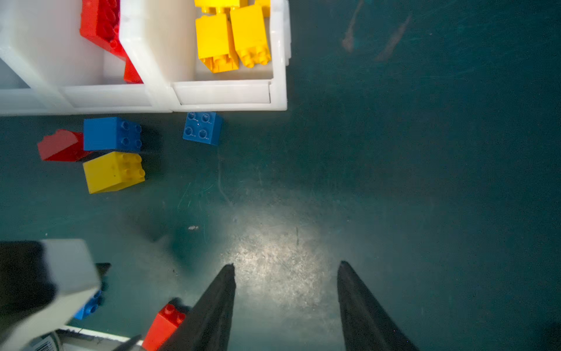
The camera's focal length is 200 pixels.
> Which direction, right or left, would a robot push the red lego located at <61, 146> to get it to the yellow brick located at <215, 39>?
right
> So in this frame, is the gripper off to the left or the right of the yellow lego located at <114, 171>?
right
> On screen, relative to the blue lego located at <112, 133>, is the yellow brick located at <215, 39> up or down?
up
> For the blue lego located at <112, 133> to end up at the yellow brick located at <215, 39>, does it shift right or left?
right
